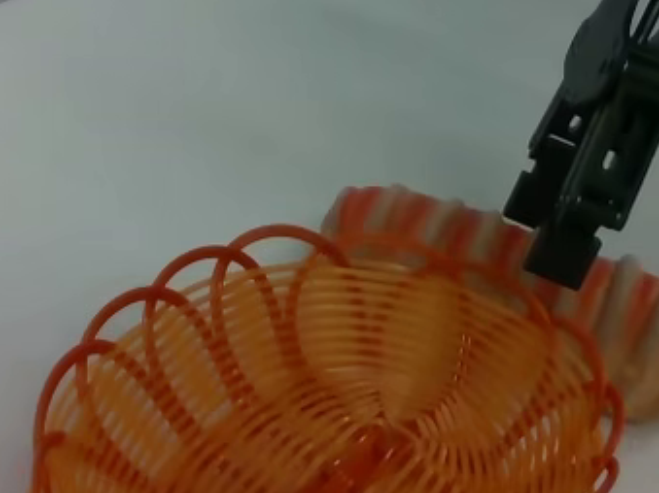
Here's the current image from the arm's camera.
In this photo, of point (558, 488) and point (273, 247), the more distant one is point (273, 247).
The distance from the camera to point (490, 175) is 50.8 cm.
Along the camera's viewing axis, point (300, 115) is 52.1 cm out.
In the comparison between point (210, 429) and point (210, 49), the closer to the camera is point (210, 429).
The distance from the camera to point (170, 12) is 58.6 cm.
